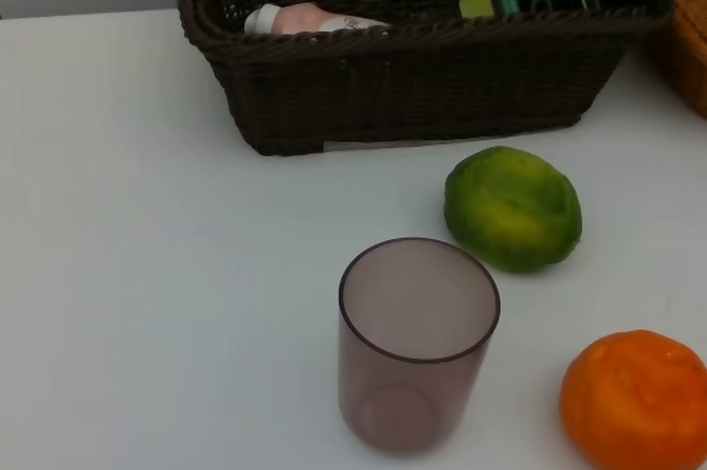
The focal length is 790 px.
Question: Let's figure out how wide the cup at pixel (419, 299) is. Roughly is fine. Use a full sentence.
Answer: A gripper closing on the cup at pixel (419, 299) needs an opening of about 0.06 metres.

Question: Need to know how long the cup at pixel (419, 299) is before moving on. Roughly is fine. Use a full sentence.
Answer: In real life, the cup at pixel (419, 299) is about 0.10 metres long.

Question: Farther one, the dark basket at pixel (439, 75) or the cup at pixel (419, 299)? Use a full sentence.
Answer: Measured from the camera, the farther of the dark basket at pixel (439, 75) and the cup at pixel (419, 299) is the dark basket.

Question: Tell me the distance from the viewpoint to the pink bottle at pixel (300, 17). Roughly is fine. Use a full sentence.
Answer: The camera's distance to the pink bottle at pixel (300, 17) comes out to 0.51 metres.

